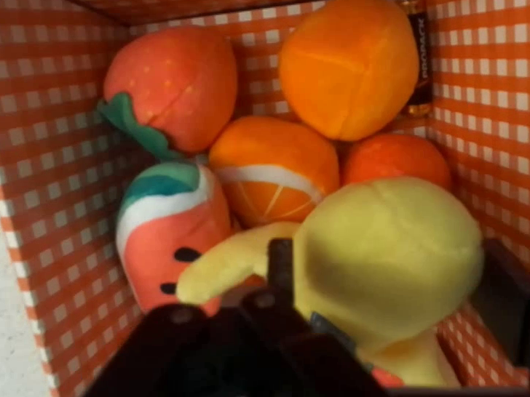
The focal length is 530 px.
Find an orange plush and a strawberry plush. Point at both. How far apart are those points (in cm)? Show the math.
Orange plush: pixel (349, 64), depth ≈ 19.6 cm
Strawberry plush: pixel (181, 86), depth ≈ 19.5 cm
Offset across the image ≈ 6.2 cm
Depth offset = 19.6 - 19.5 = 0.1 cm
Straight-line distance = √(offset across the image² + depth offset²) = √(6.2² + 0.1²) = 6.2 cm
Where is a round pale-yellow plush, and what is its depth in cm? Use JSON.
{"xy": [396, 247], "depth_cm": 14.6}
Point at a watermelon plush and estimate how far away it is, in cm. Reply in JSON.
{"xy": [172, 227], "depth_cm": 18.7}
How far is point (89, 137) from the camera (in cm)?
20.7
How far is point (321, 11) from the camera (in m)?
0.20
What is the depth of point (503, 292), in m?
0.14
